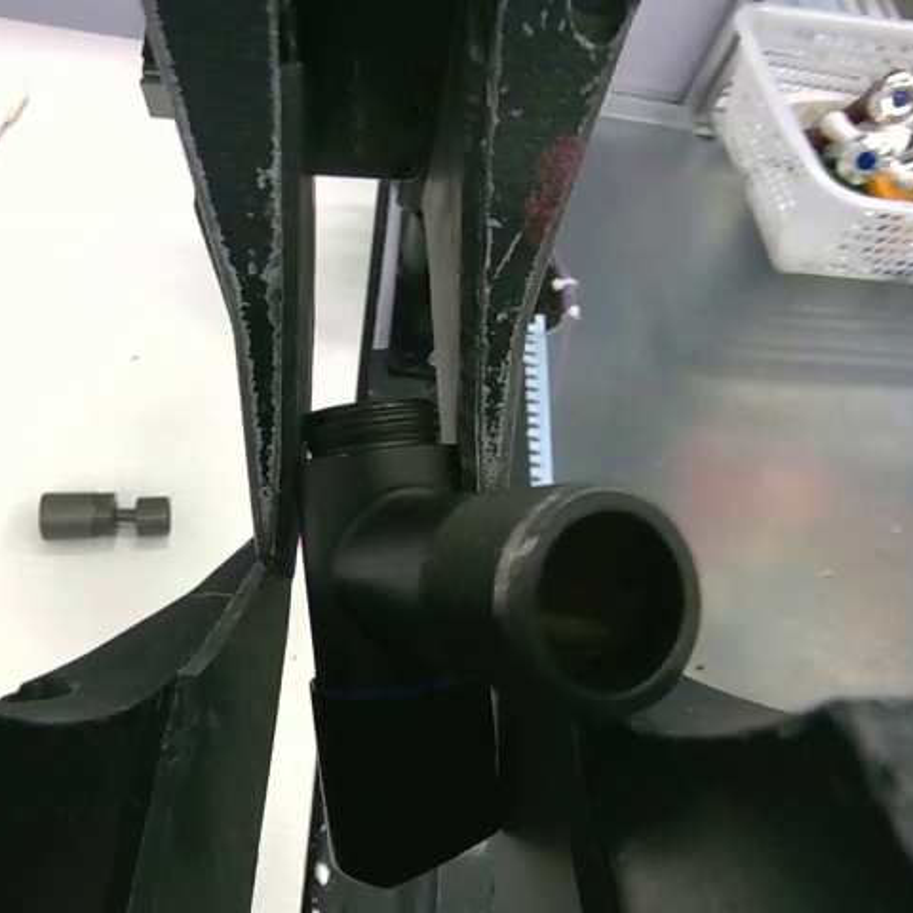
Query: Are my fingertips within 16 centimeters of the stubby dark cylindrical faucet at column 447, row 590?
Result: Yes
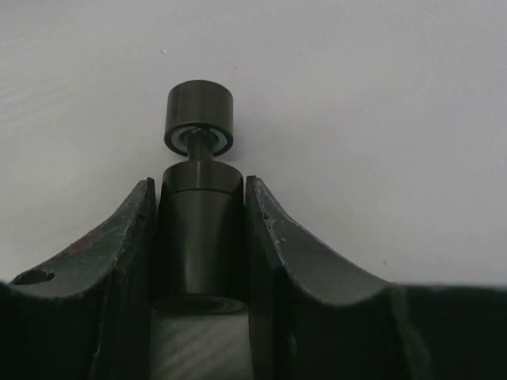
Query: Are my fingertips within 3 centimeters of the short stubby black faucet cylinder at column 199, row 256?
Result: No
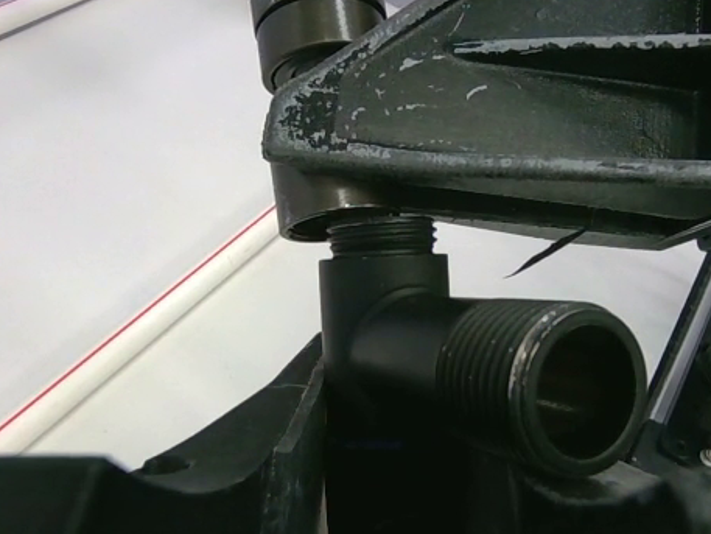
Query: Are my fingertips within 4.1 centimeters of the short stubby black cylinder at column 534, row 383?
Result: No
